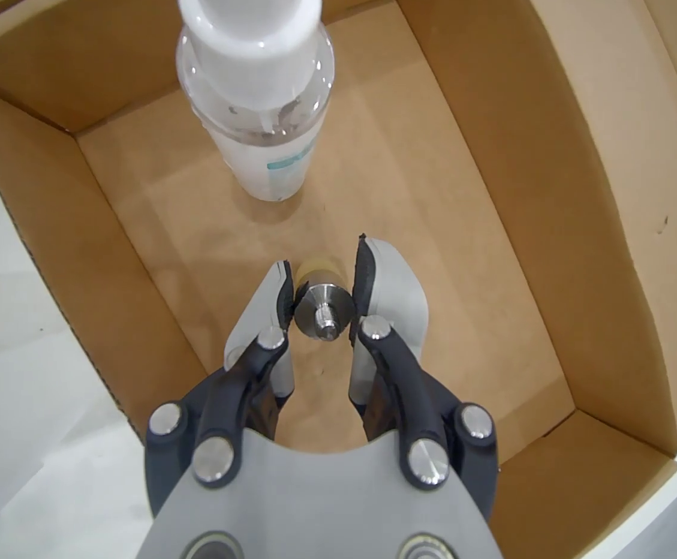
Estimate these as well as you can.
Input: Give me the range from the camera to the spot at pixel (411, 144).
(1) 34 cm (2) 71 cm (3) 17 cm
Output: (3)
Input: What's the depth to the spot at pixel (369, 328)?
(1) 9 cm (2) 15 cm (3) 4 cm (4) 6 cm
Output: (1)
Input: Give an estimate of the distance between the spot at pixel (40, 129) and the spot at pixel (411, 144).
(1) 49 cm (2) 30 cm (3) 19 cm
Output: (3)
